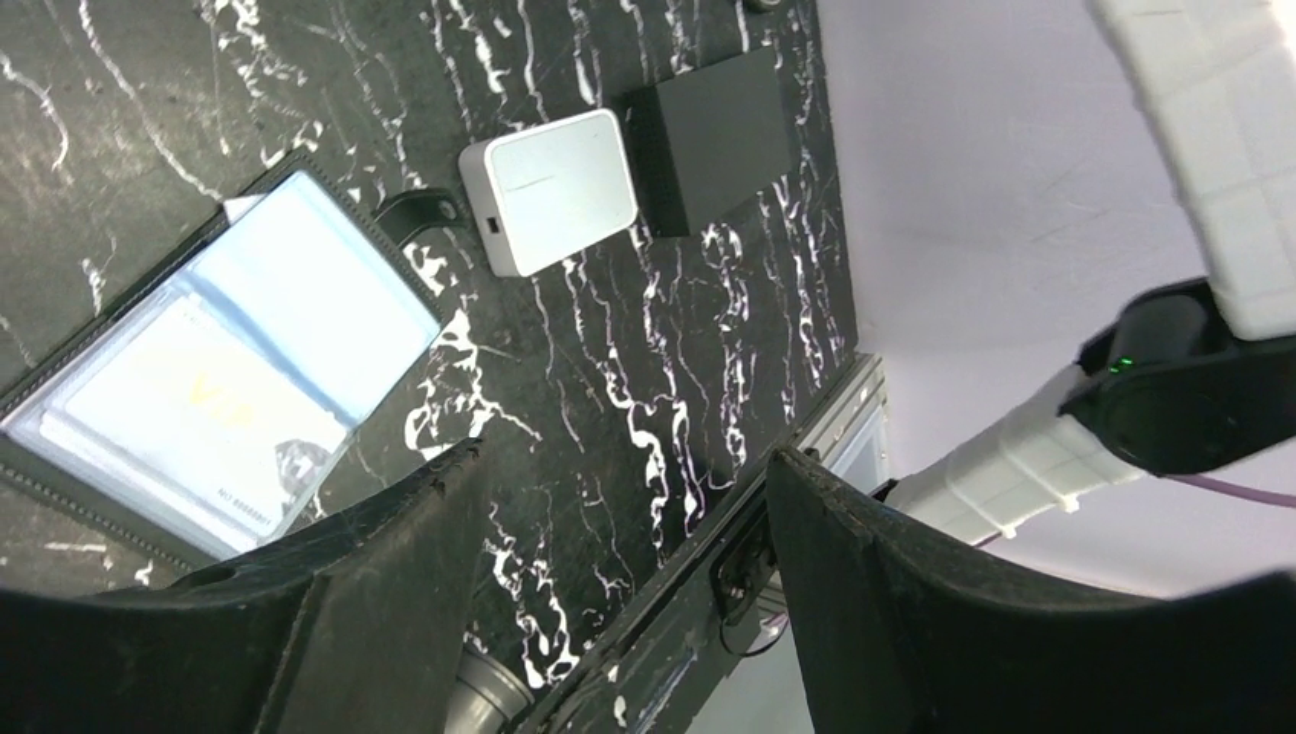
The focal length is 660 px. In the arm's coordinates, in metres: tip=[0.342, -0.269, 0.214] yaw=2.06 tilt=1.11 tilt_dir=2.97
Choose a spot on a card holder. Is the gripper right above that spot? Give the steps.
Card holder: at (187, 416)
Spot straight below the gripper: (272, 390)
Error right in the image ≈ -0.032 m
Error up in the image ≈ -0.007 m
Image right, in the arm's axes = (cos(yaw), sin(yaw)) = (cos(2.06), sin(2.06)) = (-0.470, 0.883)
Image up, in the arm's axes = (-sin(yaw), cos(yaw)) = (-0.883, -0.470)
Move = error right * image right + error up * image up = -0.032 * (-0.470, 0.883) + (-0.007) * (-0.883, -0.470) = (0.021, -0.025) m
Goal = tip + move = (0.342, -0.269) + (0.021, -0.025) = (0.363, -0.294) m
Distance to move = sqrt(0.021^2 + (-0.025)^2) = 0.033 m
Lined up (within 0.02 m)? 0.033 >= 0.02, so no
